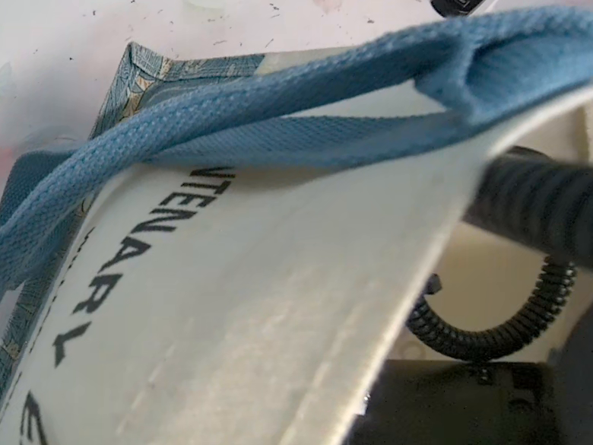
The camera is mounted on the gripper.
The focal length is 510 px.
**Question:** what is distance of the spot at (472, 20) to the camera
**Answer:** 4.0 inches

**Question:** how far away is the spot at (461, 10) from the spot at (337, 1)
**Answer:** 3.8 inches

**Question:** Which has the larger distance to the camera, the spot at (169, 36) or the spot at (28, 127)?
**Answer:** The spot at (169, 36)

